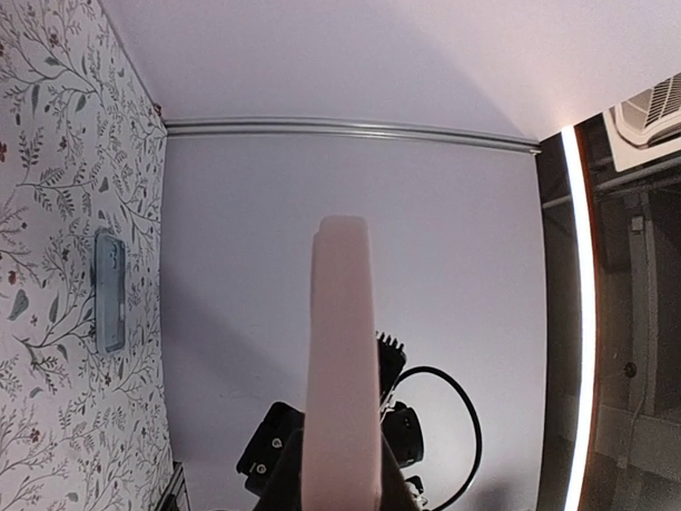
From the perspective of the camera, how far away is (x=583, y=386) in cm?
187.2

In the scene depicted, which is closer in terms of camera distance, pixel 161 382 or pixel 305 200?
pixel 161 382

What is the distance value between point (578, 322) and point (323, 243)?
9.757ft

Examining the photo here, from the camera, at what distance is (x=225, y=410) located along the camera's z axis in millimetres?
717

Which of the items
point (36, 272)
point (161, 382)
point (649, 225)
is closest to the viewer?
point (36, 272)

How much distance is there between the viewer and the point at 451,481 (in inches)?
31.79

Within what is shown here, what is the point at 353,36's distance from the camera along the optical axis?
501 millimetres

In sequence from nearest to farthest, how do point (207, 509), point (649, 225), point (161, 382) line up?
point (161, 382) → point (207, 509) → point (649, 225)

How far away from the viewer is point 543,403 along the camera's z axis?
2.886 ft

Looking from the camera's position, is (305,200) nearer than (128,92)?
No

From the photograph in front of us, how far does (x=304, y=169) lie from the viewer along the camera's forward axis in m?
0.805

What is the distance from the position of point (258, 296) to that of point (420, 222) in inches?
15.40

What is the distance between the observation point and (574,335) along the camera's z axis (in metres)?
2.437

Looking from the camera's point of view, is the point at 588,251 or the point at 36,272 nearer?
the point at 36,272

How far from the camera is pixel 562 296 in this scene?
8.361 ft

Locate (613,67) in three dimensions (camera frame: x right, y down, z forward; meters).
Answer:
(0.492, -0.335, 0.502)

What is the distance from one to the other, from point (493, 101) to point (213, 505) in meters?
1.068

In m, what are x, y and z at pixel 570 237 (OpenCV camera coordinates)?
(1.751, -0.132, 2.534)

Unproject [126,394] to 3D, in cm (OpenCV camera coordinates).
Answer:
(-30.5, 19.9, 45.8)

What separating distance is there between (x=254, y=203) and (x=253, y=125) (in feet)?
0.567

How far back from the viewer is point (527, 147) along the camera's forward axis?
92.2 cm

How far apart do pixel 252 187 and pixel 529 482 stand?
3.469ft

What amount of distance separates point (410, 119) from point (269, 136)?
31.5 centimetres
